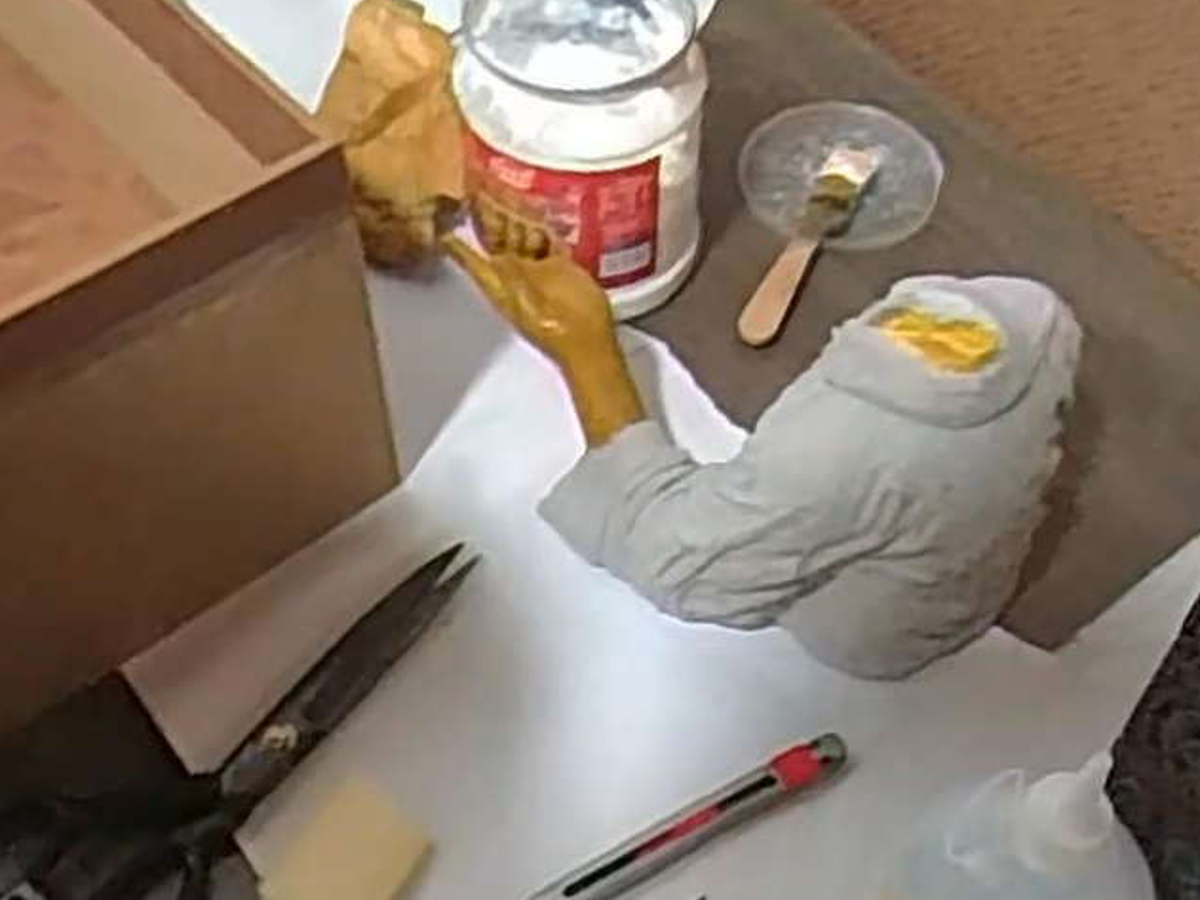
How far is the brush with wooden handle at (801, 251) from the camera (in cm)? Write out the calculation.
Edges: (860, 149), (743, 343)
Physical size ≈ 11.6 cm
Apparent size = sqrt((860 - 743)^2 + (343 - 149)^2) = 227 px
Focal length ≈ 1520 px
Distance from the camera = focal length * physical size / apparent size = 1520 * 11.6 / 227 = 77.7 cm
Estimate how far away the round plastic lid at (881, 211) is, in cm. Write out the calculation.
Edges: (737, 172), (944, 172)
Physical size ≈ 11.1 cm
Apparent size = 944 - 737 = 207 px
Distance from the camera = focal length * physical size / apparent size = 1520 * 11.1 / 207 = 81.5 cm
